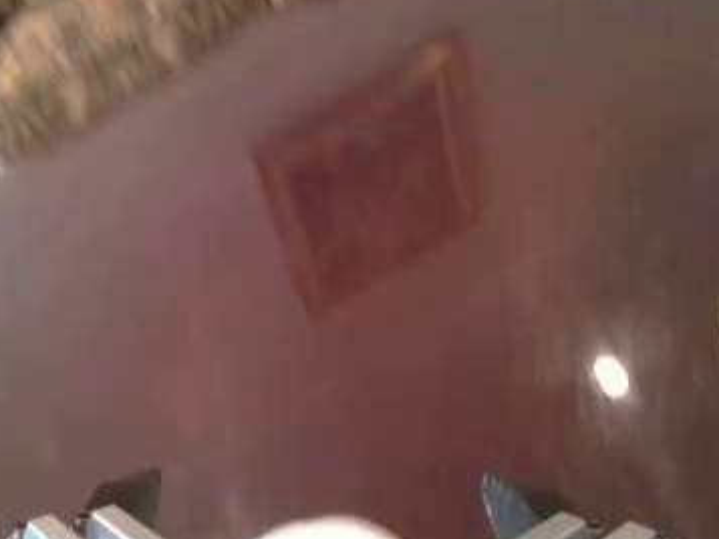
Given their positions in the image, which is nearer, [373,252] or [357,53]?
[373,252]

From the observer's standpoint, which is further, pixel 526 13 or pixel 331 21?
pixel 331 21

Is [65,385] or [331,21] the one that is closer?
[65,385]

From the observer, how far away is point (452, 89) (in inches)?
21.85

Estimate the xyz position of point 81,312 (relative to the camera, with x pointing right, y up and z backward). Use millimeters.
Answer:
(-230, -27, -518)

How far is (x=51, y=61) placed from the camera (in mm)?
1051

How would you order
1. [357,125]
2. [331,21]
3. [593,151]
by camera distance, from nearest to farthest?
[593,151], [357,125], [331,21]

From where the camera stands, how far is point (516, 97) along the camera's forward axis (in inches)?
20.53

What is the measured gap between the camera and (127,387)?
45.3 cm

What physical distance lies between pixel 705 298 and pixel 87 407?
0.394 metres

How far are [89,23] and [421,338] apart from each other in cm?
89.5

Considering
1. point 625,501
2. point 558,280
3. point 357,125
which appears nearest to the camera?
point 625,501

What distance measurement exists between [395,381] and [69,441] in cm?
23.2

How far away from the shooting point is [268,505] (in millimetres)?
369

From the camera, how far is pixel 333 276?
46.1 cm

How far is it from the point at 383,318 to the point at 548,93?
0.197 metres

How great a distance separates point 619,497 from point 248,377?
224 millimetres

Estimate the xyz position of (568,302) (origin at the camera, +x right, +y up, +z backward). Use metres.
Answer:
(0.120, -0.014, -0.397)

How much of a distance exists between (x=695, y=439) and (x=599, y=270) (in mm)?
97

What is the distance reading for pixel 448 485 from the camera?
0.348 m

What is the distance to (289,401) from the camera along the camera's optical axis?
408mm

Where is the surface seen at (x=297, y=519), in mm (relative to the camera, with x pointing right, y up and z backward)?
(-35, -104, -361)

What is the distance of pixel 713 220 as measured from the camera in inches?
15.88
